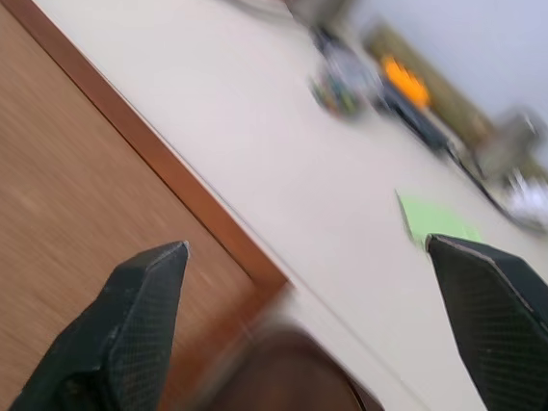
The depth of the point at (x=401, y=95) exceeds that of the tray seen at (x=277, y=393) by 334 mm.
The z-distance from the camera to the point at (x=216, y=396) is 157 mm.
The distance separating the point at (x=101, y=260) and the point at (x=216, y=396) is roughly 77 mm.
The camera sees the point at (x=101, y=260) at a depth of 168 mm.
